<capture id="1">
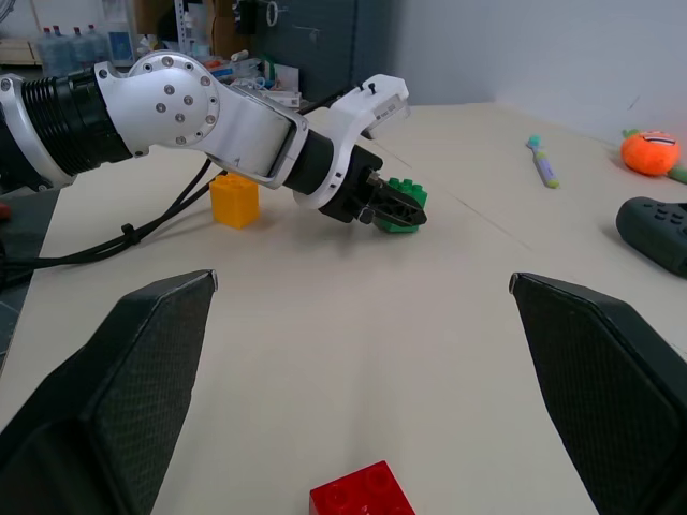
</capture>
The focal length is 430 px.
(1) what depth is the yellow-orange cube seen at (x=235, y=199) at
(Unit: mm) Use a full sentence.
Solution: From where the picture was taken, the yellow-orange cube seen at (x=235, y=199) is about 356 mm away.
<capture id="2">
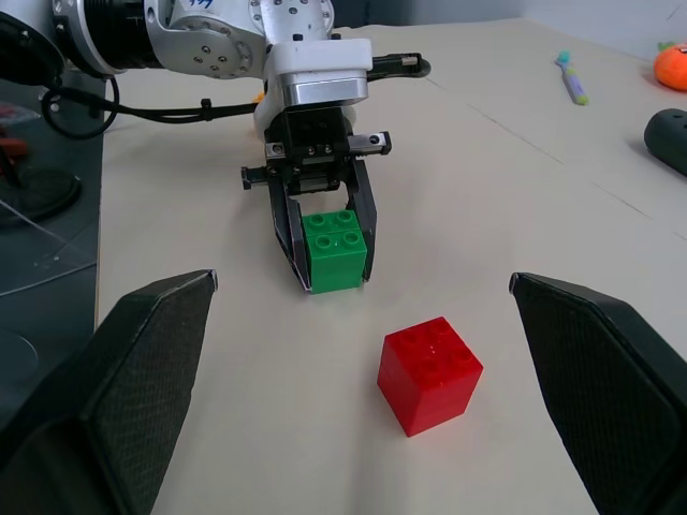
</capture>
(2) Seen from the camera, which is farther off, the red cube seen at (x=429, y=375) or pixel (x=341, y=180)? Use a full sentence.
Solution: Checking the red cube seen at (x=429, y=375) against pixel (x=341, y=180), the farther from the camera turns out to be pixel (x=341, y=180).
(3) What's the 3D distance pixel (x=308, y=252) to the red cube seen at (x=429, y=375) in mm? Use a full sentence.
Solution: Pixel (x=308, y=252) and the red cube seen at (x=429, y=375) are 95 mm apart.
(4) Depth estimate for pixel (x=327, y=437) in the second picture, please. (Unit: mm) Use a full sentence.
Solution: The image puts pixel (x=327, y=437) in the second picture at a depth of 182 mm.
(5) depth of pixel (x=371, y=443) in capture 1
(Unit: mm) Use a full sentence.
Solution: The z-distance from the camera to pixel (x=371, y=443) in capture 1 is 198 mm.
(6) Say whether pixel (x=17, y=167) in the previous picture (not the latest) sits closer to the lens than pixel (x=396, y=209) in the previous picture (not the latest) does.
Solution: yes
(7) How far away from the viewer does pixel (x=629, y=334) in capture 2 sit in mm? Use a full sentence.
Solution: The camera sees pixel (x=629, y=334) in capture 2 at a depth of 65 mm.
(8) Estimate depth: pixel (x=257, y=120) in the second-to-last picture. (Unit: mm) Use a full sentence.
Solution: The range from the camera to pixel (x=257, y=120) in the second-to-last picture is 282 mm.
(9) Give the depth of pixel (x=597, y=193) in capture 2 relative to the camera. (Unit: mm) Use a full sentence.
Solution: Pixel (x=597, y=193) in capture 2 sits 344 mm from the camera.
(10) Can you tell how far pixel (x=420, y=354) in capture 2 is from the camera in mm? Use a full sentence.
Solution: Pixel (x=420, y=354) in capture 2 appears at a camera distance of 171 mm.
